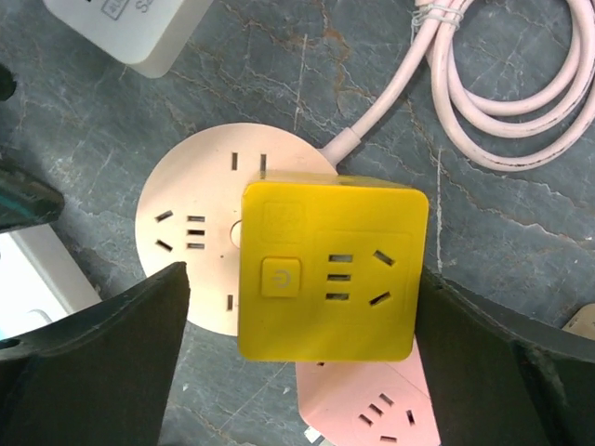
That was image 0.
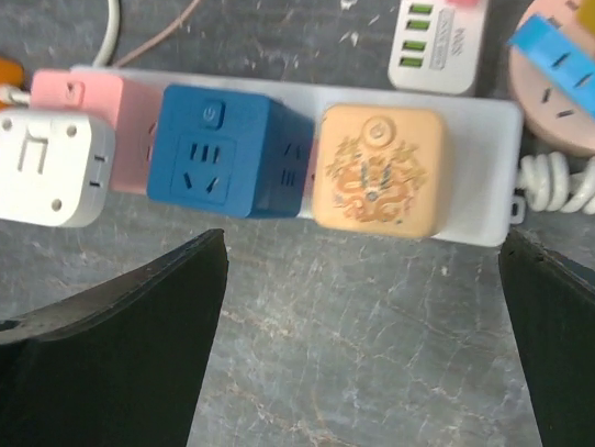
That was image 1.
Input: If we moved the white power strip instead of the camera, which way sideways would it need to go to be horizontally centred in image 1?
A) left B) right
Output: A
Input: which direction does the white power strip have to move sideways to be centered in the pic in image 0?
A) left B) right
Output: B
